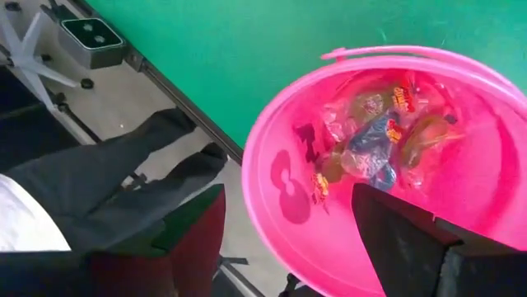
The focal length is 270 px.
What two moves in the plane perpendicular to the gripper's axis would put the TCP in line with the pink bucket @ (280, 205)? 0.3cm left / 4.6cm down
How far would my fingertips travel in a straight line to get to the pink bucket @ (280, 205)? about 7.8cm
